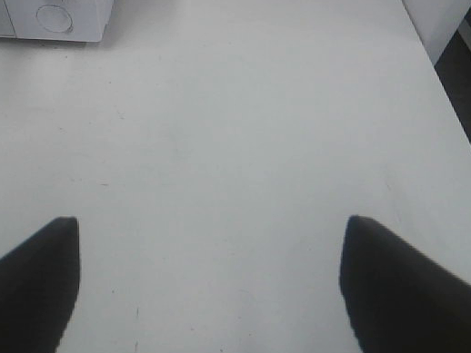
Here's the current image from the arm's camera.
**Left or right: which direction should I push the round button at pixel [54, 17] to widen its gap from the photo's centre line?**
left

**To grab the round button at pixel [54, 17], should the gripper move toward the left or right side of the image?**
left

